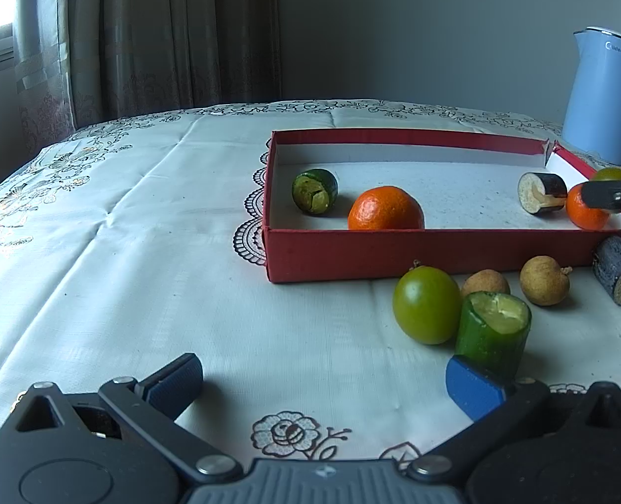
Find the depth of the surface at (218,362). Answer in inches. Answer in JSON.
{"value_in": 6.3}
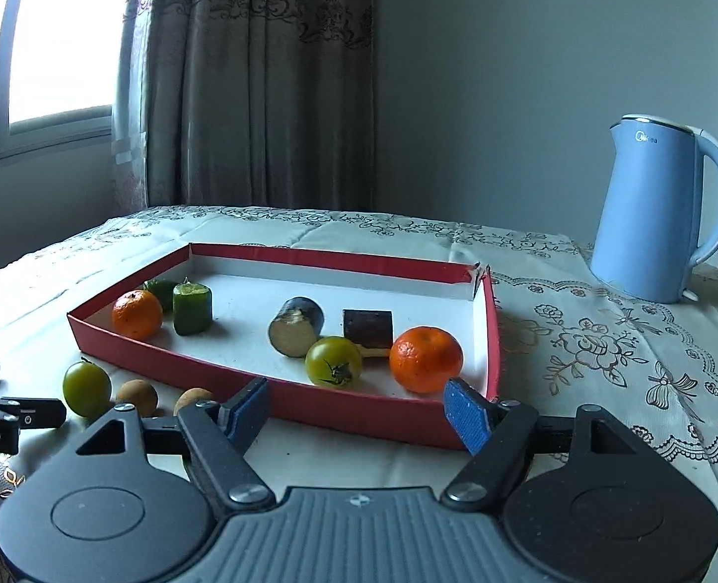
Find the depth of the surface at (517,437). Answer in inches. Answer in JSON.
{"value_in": 2.9}
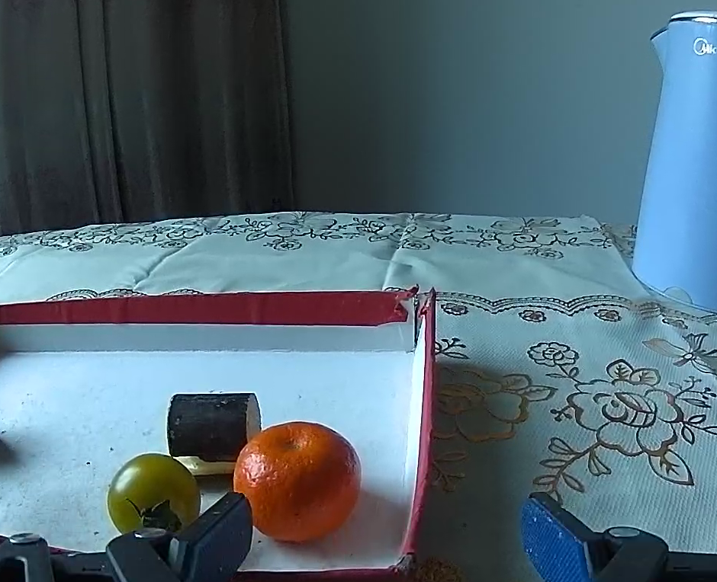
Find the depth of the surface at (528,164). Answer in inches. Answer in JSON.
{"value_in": 43.1}
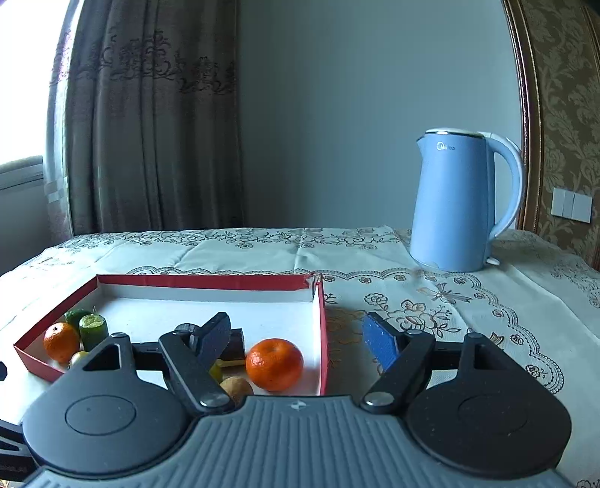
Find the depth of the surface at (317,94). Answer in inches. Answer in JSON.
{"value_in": 42.6}
